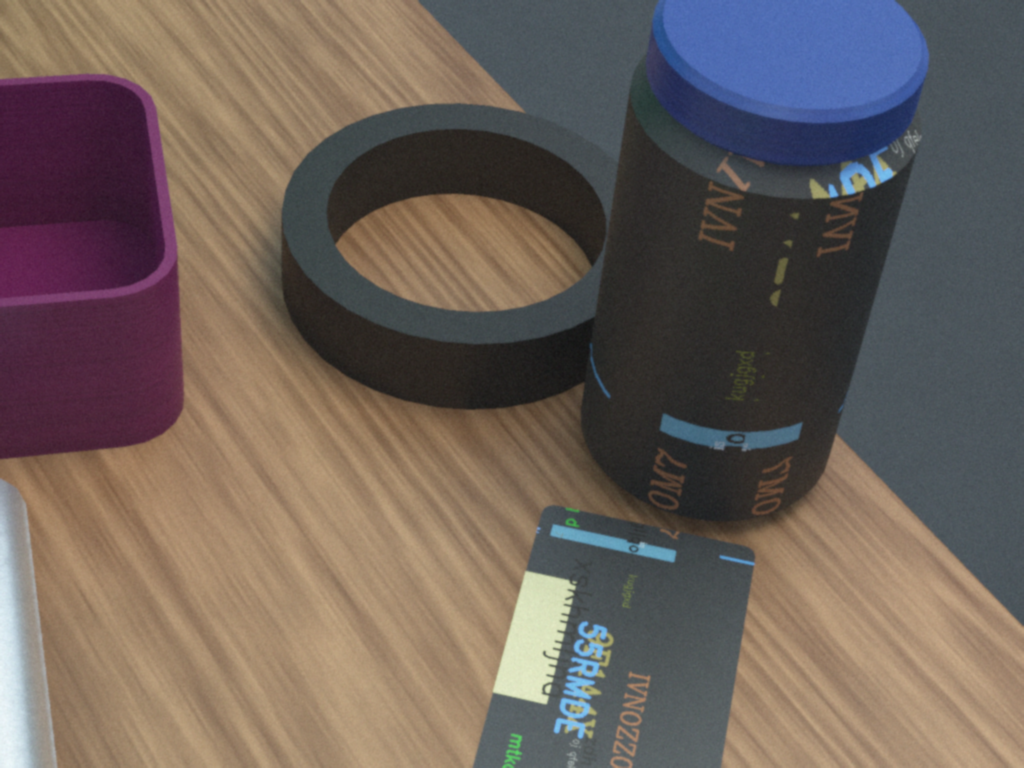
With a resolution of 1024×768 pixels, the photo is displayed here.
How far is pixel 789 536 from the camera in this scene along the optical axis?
1.637 feet

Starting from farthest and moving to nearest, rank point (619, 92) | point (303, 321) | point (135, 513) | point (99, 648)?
point (619, 92) > point (303, 321) > point (135, 513) > point (99, 648)

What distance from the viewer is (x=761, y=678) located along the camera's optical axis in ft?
1.53

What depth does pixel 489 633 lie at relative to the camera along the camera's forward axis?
1.540 feet

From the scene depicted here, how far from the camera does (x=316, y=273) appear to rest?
51.8 centimetres

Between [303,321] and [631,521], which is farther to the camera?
[303,321]

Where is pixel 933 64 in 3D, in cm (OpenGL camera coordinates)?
(37.5, 28.4, -177.2)

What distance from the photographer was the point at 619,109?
168.7 centimetres

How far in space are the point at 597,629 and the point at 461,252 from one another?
0.451ft

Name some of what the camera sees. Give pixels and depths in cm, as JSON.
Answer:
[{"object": "jar", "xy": [747, 245], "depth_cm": 43.0}]

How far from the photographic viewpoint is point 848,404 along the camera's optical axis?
145.7cm

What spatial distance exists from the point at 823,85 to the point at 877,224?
3.8 cm

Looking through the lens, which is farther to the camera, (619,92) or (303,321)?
(619,92)

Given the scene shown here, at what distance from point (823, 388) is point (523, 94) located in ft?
4.09

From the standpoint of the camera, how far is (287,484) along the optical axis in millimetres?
497

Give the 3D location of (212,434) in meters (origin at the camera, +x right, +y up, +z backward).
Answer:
(-0.076, -0.013, -0.507)

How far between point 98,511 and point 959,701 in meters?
0.21

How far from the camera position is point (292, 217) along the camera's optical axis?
533mm
